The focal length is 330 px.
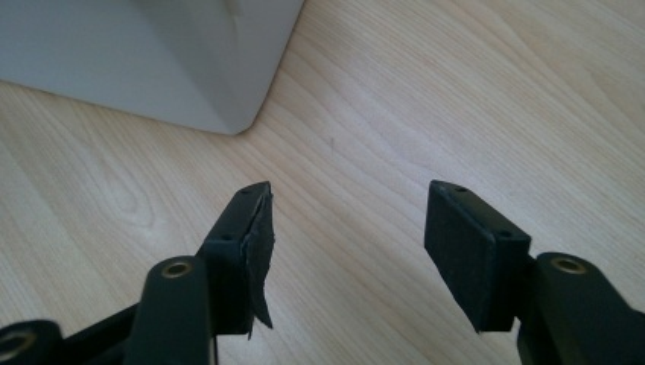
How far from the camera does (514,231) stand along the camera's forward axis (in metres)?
0.072

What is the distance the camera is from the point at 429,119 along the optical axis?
18.9cm

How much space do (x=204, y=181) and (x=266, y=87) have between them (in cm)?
6.5

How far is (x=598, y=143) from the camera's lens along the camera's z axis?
0.178 meters

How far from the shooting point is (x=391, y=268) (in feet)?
0.538

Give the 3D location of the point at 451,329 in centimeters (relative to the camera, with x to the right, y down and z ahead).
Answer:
(6.0, 6.9, 15.4)

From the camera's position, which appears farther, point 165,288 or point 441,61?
point 441,61

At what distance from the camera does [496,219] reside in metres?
0.077

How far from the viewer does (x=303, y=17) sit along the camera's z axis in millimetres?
218

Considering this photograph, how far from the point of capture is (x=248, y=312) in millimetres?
74

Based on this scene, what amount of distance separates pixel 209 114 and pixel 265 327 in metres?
0.108

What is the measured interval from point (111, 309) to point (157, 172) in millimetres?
74

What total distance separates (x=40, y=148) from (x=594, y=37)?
0.339m

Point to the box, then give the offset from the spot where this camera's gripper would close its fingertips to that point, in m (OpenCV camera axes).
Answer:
(152, 61), offset (-0.077, -0.055, 0.020)

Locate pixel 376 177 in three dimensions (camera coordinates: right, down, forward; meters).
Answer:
(0.030, -0.003, 0.180)

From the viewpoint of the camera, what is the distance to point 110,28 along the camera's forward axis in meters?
0.118
